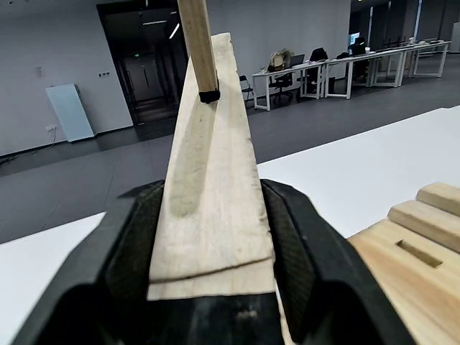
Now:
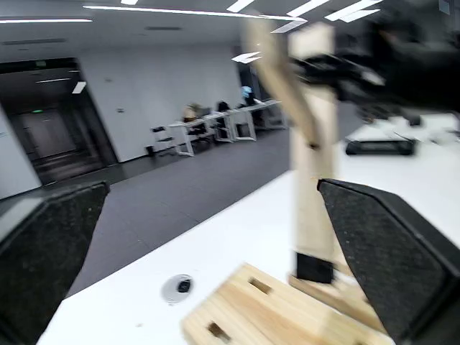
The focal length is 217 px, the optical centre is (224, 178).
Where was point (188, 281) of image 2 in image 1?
hidden
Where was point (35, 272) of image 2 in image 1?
on the gripper
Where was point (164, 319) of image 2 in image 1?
hidden
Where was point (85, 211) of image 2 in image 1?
on the gripper
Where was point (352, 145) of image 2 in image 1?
out of view
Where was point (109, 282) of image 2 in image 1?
hidden
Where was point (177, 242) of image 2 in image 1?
hidden
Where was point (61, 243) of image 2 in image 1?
on the gripper
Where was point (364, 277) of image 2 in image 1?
on the gripper
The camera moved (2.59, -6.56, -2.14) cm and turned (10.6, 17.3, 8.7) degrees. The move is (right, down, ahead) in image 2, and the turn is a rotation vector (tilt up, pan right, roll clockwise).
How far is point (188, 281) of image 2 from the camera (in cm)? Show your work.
In image 1: hidden, so can't triangulate
Depth by eye ≈ 36.9 cm
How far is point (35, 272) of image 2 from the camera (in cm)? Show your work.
In image 1: it moves with the camera, so can't triangulate
Depth by eye ≈ 6.2 cm
